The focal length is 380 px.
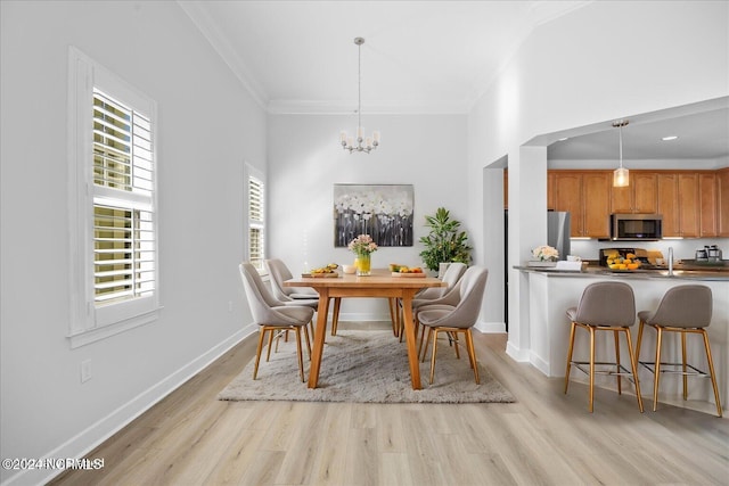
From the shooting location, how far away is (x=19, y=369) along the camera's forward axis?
65.7 inches

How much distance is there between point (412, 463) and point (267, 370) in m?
1.79

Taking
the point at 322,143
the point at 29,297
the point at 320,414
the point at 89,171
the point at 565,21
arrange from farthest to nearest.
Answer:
the point at 322,143 > the point at 565,21 > the point at 320,414 > the point at 89,171 > the point at 29,297

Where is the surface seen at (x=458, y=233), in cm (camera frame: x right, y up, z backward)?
(139, 13, -568)

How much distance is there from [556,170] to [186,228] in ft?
17.7

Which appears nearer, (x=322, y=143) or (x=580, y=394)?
(x=580, y=394)

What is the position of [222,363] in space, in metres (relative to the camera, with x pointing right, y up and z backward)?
(-1.35, -1.15, -3.66)

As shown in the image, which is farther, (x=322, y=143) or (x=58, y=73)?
(x=322, y=143)

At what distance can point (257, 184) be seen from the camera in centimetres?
528

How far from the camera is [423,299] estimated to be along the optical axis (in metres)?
4.19

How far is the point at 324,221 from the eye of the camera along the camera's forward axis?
572 cm

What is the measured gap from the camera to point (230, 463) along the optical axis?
6.52 ft

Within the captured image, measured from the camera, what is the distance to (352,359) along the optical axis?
3732 mm

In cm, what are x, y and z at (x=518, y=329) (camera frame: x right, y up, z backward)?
(155, -87, -387)

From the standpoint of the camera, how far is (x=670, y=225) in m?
6.02

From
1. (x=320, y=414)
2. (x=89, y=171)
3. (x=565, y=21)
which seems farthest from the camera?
(x=565, y=21)

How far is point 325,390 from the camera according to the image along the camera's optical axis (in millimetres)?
2928

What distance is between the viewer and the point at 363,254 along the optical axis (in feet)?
11.7

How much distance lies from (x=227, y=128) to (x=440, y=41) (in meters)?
2.42

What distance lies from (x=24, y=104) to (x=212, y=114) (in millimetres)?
2179

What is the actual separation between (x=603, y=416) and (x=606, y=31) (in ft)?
9.40

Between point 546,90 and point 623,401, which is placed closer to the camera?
point 623,401

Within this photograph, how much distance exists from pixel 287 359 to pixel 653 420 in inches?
114
